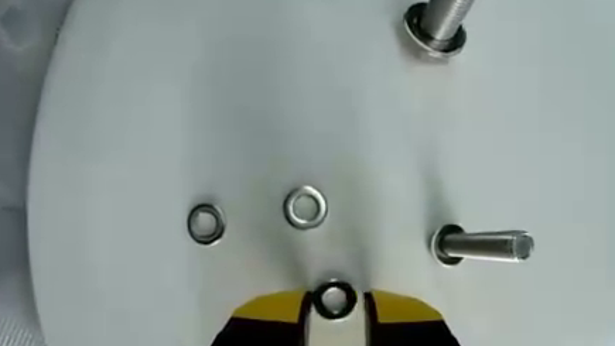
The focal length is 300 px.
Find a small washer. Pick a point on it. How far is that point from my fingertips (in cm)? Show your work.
Where the fingertips would meet: pixel (334, 297), depth ≈ 12.5 cm
Small washer: pixel (304, 219), depth ≈ 12.8 cm
Forward = object depth - fingertip depth = 12.8 - 12.5 = 0.3 cm
Right of the fingertips ≈ -1.3 cm
Down from the fingertips ≈ -3.6 cm
Straight-line distance = √(forward² + right² + down²) = √(0.3² + (-1.3)² + (-3.6)²) = 3.8 cm
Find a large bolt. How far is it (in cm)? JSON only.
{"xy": [433, 21], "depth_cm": 12.9}
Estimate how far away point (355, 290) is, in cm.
12.1
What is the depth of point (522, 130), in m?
0.142
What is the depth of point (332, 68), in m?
0.147
